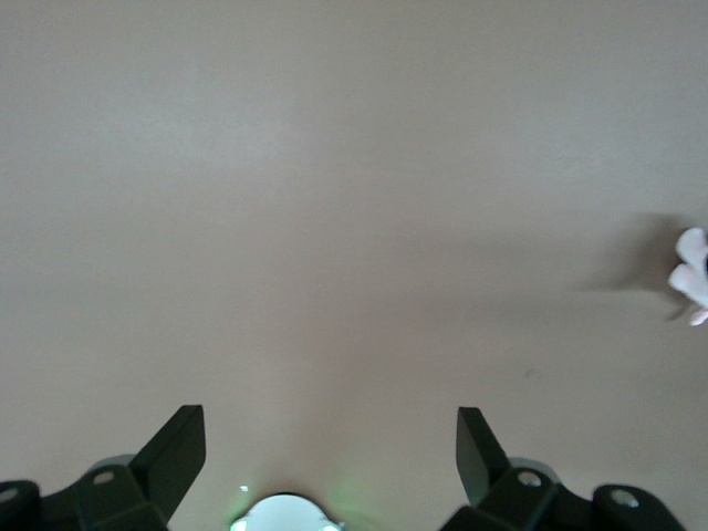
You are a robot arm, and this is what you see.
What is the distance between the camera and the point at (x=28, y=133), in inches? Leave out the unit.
24.3
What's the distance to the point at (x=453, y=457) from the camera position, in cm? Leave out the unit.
73.0
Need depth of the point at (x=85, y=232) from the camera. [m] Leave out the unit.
0.648
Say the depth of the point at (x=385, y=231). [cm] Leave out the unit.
64.8
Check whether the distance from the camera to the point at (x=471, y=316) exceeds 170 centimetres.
no
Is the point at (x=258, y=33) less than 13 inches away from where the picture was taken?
no
